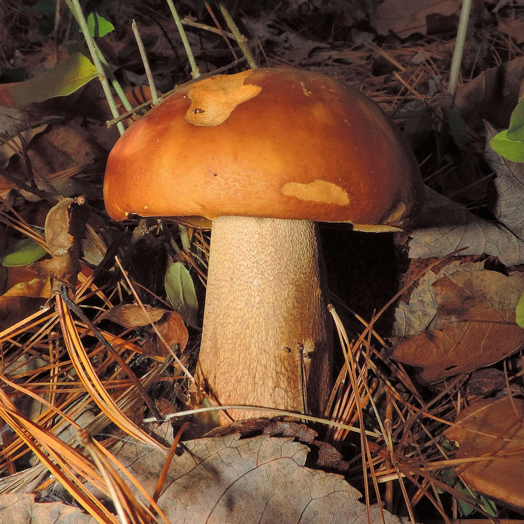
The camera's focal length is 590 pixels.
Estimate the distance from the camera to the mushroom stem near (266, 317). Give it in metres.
0.222 metres

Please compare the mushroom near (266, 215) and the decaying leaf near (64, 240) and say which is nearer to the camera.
The mushroom

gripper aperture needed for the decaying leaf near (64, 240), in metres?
0.014 metres

